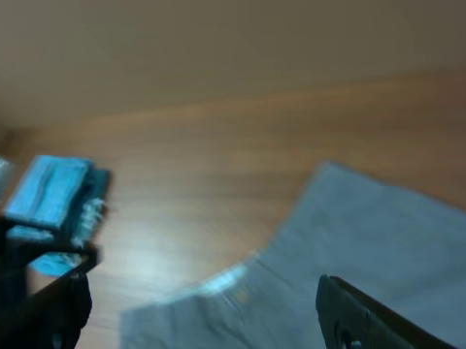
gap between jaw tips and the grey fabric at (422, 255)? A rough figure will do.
40 centimetres
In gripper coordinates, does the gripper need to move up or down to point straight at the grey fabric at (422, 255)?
down
